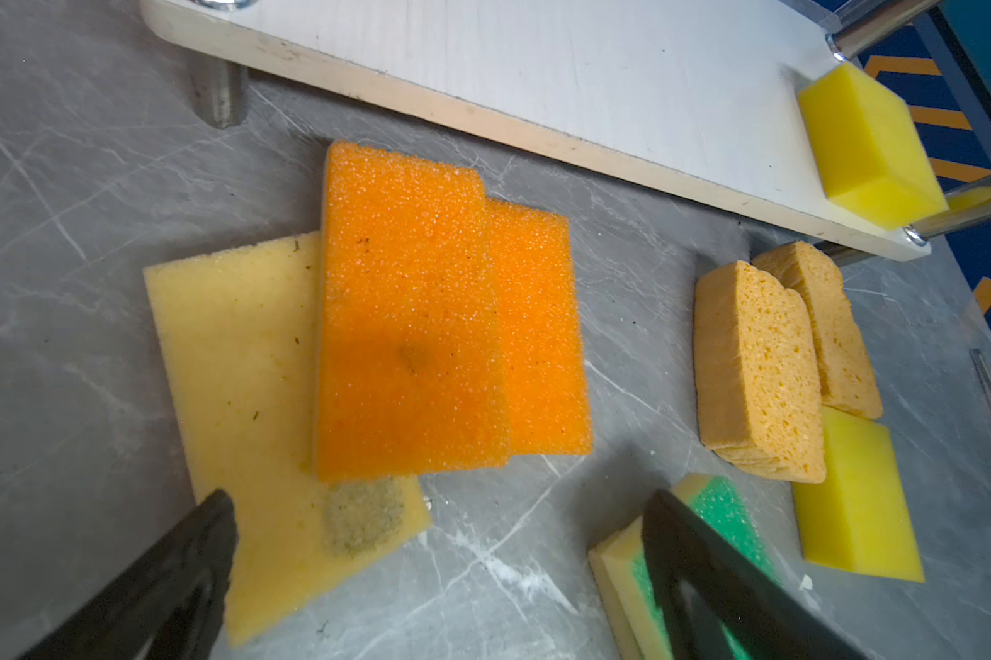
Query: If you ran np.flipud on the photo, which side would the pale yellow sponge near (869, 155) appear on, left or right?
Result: right
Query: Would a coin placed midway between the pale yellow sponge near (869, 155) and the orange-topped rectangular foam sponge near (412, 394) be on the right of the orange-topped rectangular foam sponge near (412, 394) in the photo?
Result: yes
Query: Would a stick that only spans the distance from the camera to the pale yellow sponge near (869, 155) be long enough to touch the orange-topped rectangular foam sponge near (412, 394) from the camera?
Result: yes
